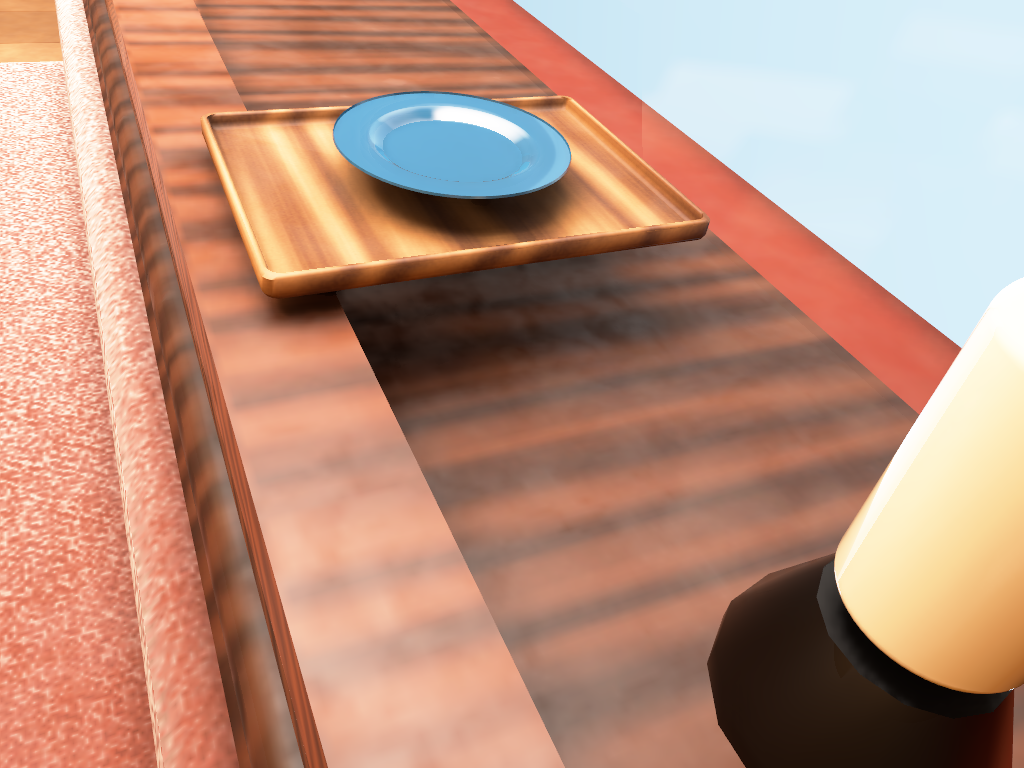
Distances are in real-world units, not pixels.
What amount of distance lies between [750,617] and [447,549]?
117mm

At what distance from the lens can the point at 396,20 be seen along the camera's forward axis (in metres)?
1.01

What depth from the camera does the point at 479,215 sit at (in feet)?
1.61

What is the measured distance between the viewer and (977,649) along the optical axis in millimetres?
203

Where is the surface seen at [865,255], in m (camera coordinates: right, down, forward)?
(0.341, -0.124, 0.774)

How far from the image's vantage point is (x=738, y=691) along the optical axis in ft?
0.85

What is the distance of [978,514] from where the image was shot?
186 mm

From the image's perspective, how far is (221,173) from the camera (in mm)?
473

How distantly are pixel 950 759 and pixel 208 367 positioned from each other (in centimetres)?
37.5

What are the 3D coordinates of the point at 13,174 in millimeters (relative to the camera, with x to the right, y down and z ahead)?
(-723, -304, 1163)

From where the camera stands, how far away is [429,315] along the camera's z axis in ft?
1.81

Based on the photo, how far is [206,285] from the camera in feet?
1.41

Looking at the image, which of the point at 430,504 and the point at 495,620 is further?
the point at 495,620

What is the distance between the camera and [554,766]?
259mm

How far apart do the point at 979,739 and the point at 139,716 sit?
582mm

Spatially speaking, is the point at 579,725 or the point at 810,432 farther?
the point at 810,432

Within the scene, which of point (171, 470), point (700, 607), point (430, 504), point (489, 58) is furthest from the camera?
point (489, 58)

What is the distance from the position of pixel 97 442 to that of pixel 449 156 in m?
0.52

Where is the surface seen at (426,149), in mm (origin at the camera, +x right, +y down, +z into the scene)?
(-54, -148, 507)

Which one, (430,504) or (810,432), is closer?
(430,504)

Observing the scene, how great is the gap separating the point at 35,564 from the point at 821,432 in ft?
2.12

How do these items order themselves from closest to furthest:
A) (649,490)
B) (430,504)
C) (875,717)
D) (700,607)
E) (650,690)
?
(875,717), (430,504), (650,690), (700,607), (649,490)

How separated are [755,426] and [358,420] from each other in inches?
10.44
